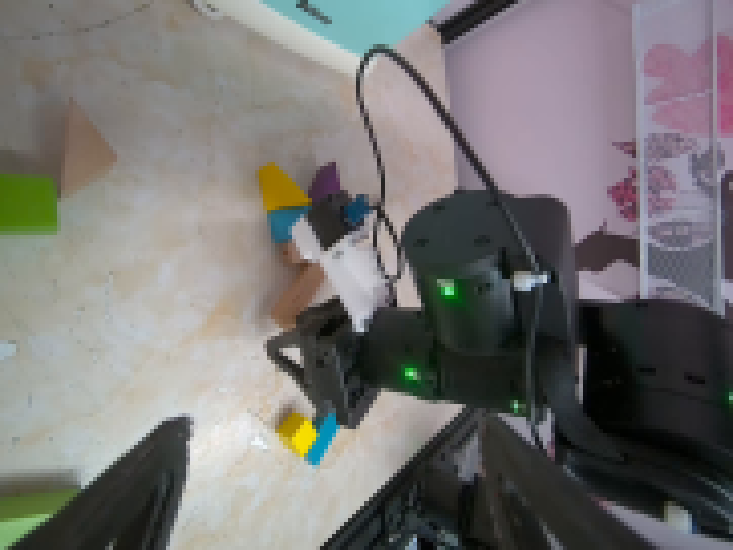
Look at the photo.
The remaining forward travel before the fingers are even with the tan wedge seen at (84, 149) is 14.1cm.
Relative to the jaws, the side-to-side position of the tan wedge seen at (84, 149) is 15.3cm left.
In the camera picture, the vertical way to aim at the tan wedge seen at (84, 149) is up.
